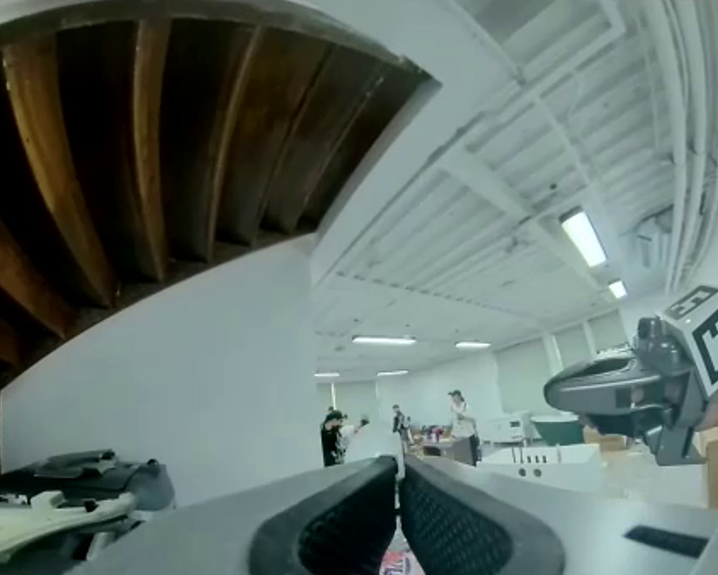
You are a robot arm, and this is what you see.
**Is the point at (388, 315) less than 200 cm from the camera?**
No.

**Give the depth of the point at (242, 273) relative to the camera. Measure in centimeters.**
152.4 cm.

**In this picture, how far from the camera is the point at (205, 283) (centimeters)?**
136.7 cm.

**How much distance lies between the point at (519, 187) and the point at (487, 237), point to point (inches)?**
24.3 in.

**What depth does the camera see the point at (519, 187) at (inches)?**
67.1 in.

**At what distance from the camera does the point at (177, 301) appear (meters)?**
1.245 m.

